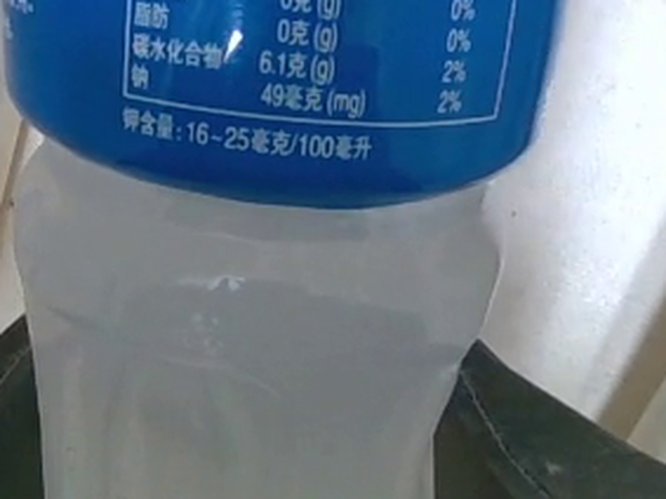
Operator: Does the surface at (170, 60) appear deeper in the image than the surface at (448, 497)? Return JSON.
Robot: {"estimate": false}
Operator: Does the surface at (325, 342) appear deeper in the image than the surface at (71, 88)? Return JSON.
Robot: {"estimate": true}
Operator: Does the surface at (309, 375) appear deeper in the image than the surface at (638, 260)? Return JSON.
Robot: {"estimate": false}
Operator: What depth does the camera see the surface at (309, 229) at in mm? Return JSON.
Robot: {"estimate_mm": 98}
